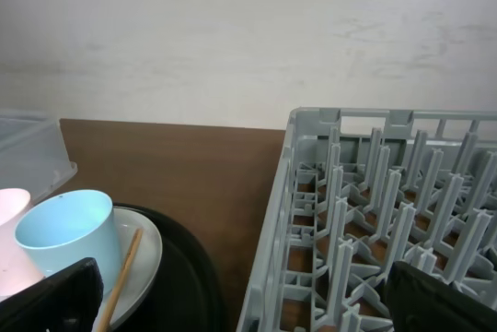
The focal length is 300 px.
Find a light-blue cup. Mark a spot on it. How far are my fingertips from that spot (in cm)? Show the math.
Where the fingertips would meet: at (241, 275), depth ≈ 9.5 cm
Light-blue cup: at (65, 230), depth ≈ 27.9 cm
Ahead = object depth − fingertip depth = 27.9 − 9.5 = 18.4 cm
Right of the fingertips ≈ -16.6 cm
Down from the fingertips ≈ 2.6 cm
Total distance = √(ahead² + right² + down²) = √(18.4² + (-16.6)² + 2.6²) = 24.9 cm
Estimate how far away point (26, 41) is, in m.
0.686
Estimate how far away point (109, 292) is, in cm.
27.1
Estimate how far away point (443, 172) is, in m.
0.399
